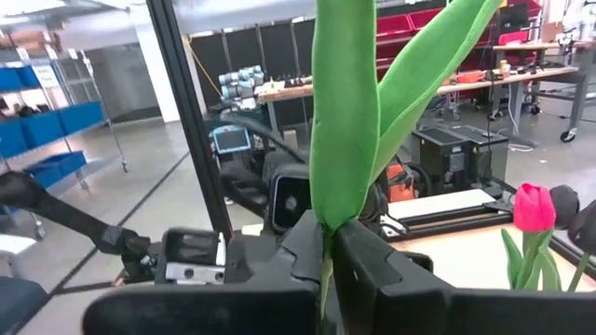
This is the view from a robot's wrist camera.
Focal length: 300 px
1. What would a ruler say the pink tulip near column 535, row 214 is, lengthwise in cm? Roughly is fine. Answer in a sentence.
It's 4 cm long.
2. What's the length of the vector from the pink tulip near column 535, row 214 to the long leaf near column 345, row 70 in cm? Roughly is fine. Tell me briefly.
About 29 cm, straight-line.
3. From where this photo was taken, how far away is the pink tulip near column 535, row 214 in cm? Roughly is fine. Tell me briefly.
Looks like 27 cm.
